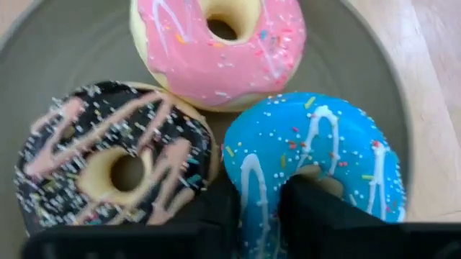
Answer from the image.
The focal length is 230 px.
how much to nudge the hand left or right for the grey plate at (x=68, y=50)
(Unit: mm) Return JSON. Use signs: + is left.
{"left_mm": 87}

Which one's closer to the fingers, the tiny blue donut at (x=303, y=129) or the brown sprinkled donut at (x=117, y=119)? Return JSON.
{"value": "tiny blue donut"}

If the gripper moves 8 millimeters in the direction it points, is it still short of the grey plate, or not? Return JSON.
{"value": true}

